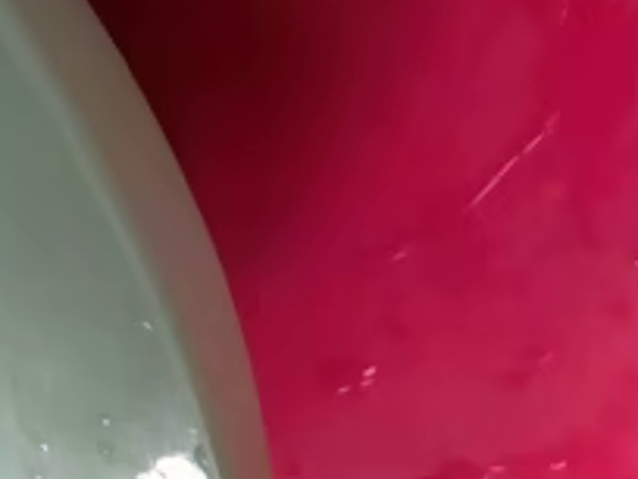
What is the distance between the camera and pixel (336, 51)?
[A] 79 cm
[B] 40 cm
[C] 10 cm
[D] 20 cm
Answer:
C
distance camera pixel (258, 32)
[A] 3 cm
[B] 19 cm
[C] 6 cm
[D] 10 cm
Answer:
D
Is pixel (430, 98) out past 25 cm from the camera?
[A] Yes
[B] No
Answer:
B
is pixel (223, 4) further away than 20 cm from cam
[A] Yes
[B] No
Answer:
B
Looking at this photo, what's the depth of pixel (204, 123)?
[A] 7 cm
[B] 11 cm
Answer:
B
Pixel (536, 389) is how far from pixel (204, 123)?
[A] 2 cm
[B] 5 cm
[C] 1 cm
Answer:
B
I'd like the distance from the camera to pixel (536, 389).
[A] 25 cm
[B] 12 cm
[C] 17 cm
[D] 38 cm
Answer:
B
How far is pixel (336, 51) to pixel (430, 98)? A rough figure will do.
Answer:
1 cm.
